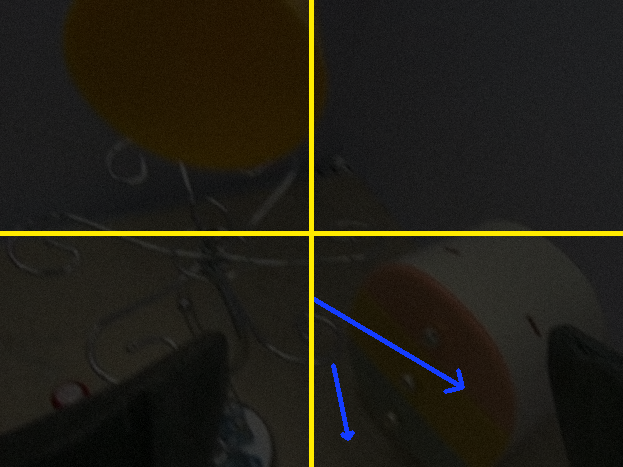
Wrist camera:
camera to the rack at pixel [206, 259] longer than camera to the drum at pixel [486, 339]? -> Nope
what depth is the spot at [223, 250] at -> 439mm, roughly.
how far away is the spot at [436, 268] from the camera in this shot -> Close to 569mm.
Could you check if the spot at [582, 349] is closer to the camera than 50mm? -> Nope
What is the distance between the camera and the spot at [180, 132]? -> 213mm or so.
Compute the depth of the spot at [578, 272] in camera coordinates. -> Around 595mm.
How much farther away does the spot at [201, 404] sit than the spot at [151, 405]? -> The spot at [201, 404] sits 25mm further back.
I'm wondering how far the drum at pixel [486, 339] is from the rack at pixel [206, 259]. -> Roughly 253mm.
